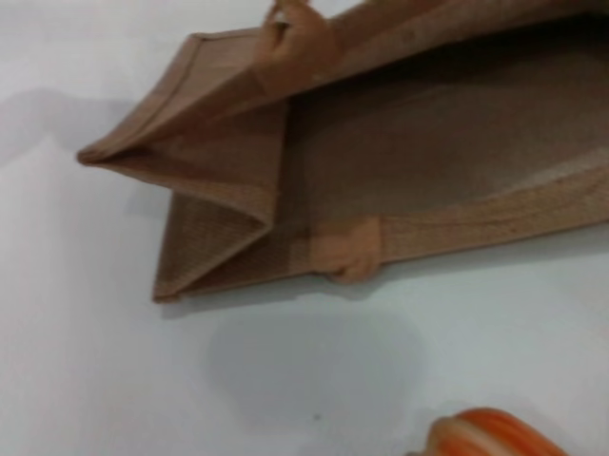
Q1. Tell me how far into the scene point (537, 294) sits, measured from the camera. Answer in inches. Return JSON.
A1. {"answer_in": 10.8}

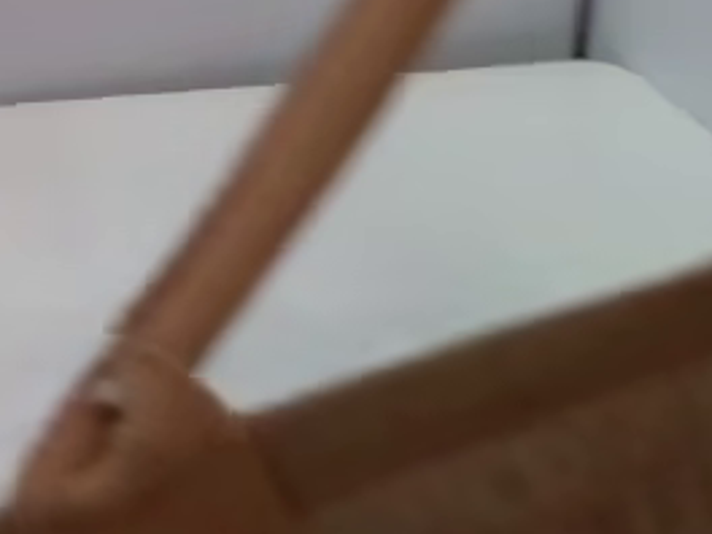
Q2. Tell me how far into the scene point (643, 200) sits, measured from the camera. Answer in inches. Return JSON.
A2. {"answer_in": 27.3}

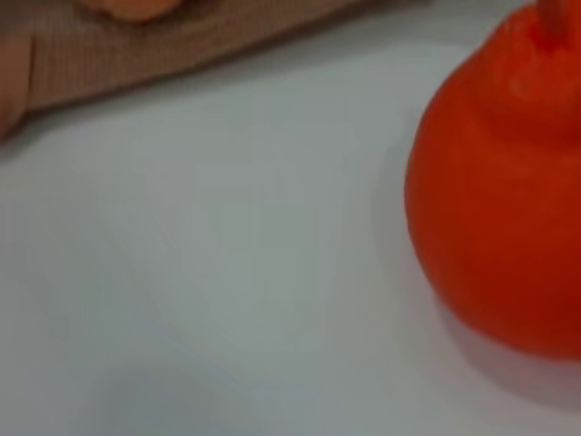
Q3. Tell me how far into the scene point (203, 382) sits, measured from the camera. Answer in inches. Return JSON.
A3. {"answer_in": 11.2}

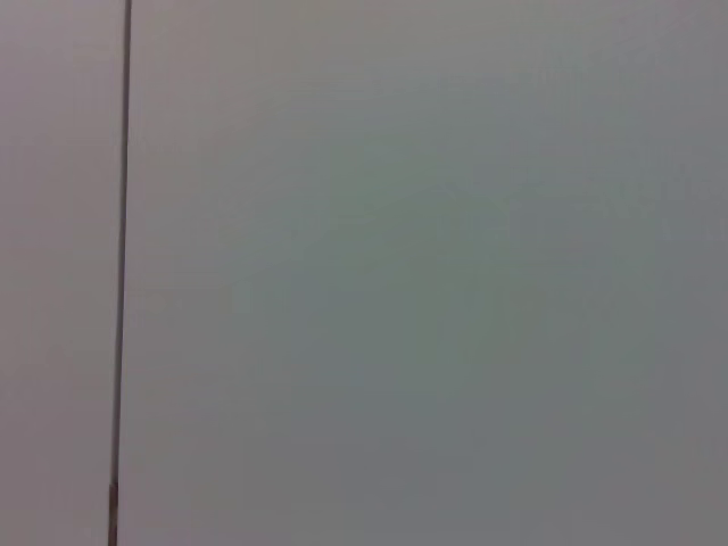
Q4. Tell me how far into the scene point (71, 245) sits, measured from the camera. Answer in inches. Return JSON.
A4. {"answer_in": 16.1}

